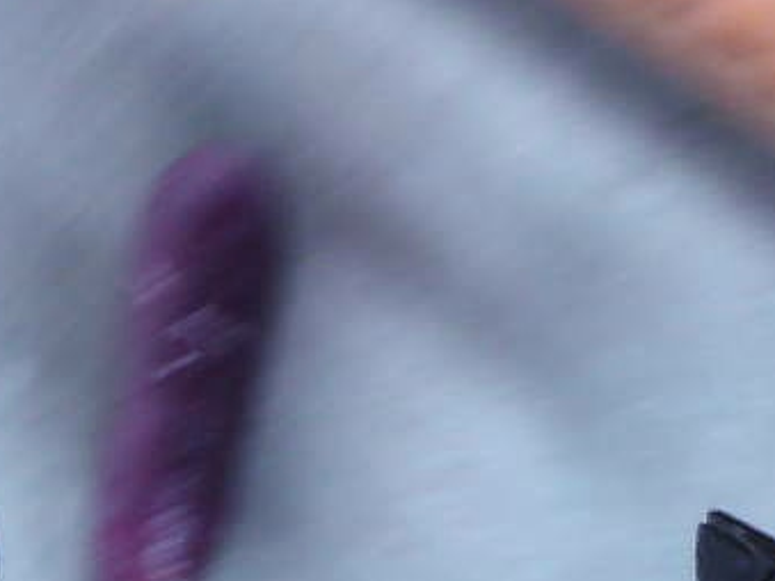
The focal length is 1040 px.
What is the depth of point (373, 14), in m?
0.326
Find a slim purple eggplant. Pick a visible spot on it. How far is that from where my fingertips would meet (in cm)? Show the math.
Where the fingertips would meet: pixel (350, 551), depth ≈ 13.3 cm
Slim purple eggplant: pixel (204, 266), depth ≈ 28.4 cm
Forward = object depth − fingertip depth = 28.4 − 13.3 = 15.1 cm
Right of the fingertips ≈ -4.0 cm
Down from the fingertips ≈ -4.8 cm
Total distance = √(forward² + right² + down²) = √(15.1² + (-4.0)² + (-4.8)²) = 16.3 cm
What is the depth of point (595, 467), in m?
0.287
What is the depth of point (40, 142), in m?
0.338
